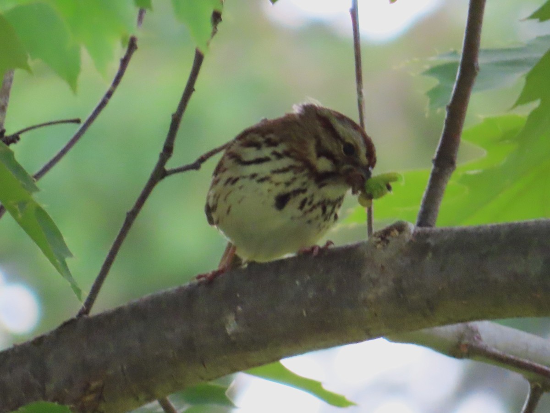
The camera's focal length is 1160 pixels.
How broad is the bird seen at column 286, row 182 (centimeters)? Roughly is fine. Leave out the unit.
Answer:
7
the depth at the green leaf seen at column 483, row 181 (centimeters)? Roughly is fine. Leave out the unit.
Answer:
55
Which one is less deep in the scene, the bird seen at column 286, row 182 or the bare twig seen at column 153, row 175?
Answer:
bare twig
